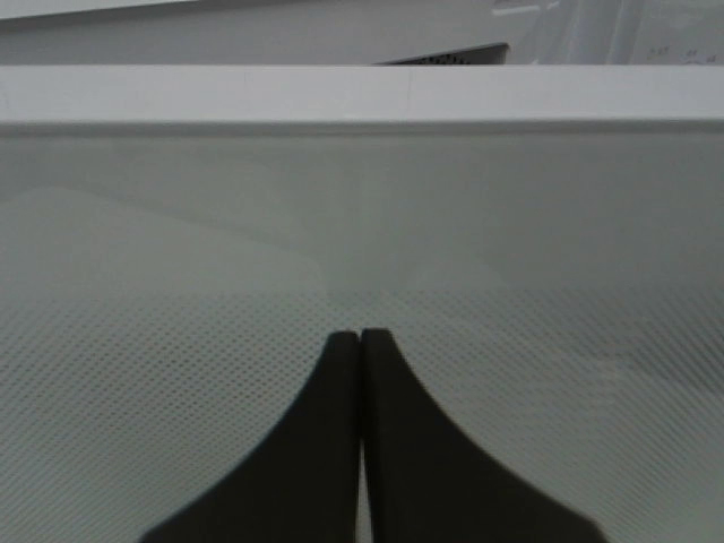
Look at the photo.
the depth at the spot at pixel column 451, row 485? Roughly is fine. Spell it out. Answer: Seven centimetres
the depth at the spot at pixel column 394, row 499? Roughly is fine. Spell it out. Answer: Six centimetres
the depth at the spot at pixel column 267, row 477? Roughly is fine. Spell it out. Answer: Seven centimetres
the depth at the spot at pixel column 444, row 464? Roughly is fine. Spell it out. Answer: Seven centimetres
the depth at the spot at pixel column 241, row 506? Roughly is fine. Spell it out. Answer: Six centimetres
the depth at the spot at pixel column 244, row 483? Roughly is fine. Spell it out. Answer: Seven centimetres
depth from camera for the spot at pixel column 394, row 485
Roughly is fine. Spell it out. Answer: Seven centimetres
